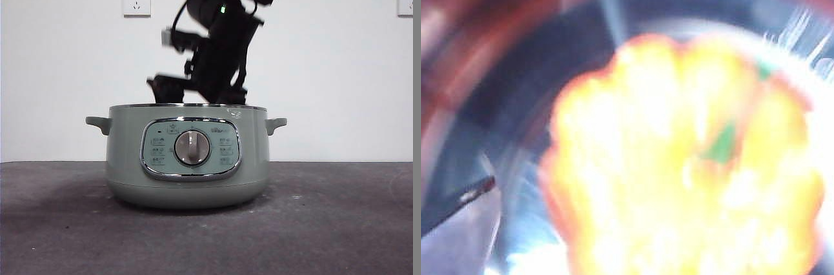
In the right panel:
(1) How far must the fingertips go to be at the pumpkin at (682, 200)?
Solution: 1.6 cm
